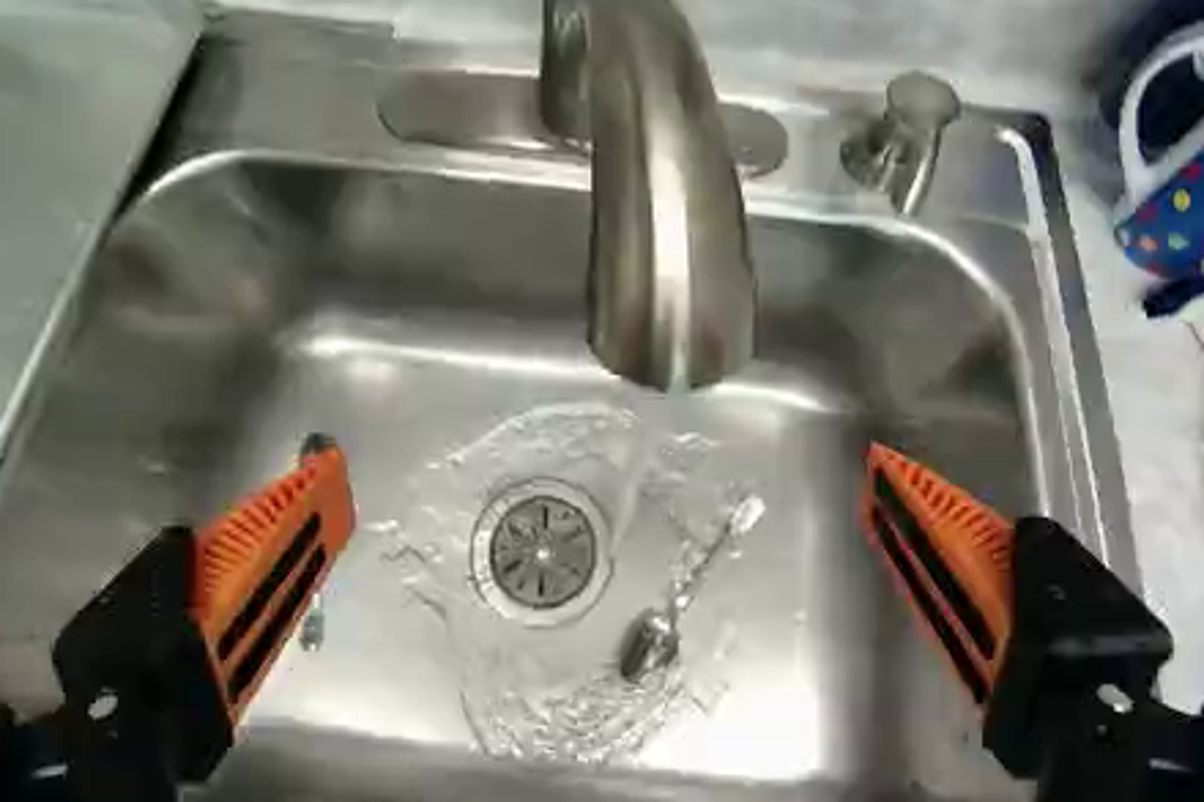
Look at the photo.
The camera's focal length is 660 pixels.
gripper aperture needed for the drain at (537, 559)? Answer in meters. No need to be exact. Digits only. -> 0.11
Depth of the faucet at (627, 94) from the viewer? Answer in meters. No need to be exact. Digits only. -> 0.18
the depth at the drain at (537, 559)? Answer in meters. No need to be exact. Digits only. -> 0.53
